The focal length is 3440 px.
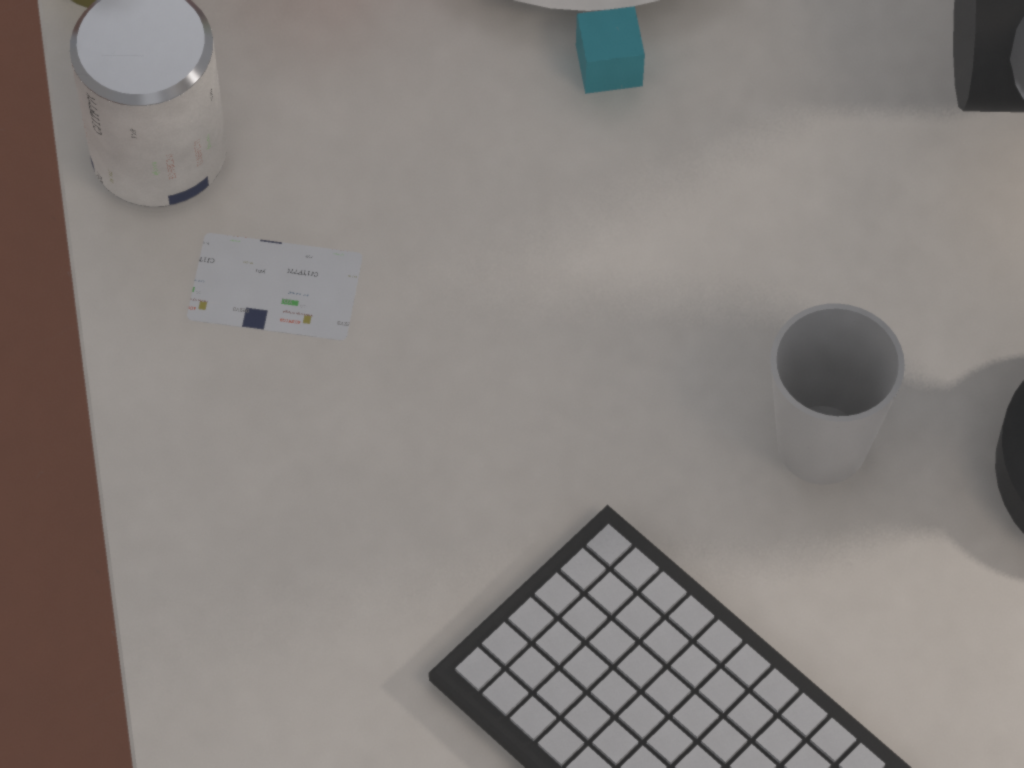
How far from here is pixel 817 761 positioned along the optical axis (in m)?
1.687

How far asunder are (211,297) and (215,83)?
0.377 ft

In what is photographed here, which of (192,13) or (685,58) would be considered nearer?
(192,13)

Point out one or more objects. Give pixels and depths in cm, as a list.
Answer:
- block (610, 49): 186.3 cm

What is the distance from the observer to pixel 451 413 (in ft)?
5.891

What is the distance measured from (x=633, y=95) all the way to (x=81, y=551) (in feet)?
2.820

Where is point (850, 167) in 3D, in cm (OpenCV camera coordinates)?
(18.4, -11.8, 186.7)

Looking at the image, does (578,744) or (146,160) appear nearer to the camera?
(578,744)

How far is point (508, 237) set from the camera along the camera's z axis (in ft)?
6.054

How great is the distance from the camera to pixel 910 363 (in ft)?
5.940

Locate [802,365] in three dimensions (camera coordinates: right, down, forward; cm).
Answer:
(14.9, -0.9, 175.7)

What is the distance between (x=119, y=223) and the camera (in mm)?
1849

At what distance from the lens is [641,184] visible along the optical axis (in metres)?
1.861

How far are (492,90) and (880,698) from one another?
410mm

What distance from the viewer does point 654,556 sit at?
1.742 meters

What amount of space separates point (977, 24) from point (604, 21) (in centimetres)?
22.7

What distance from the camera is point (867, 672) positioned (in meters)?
1.728
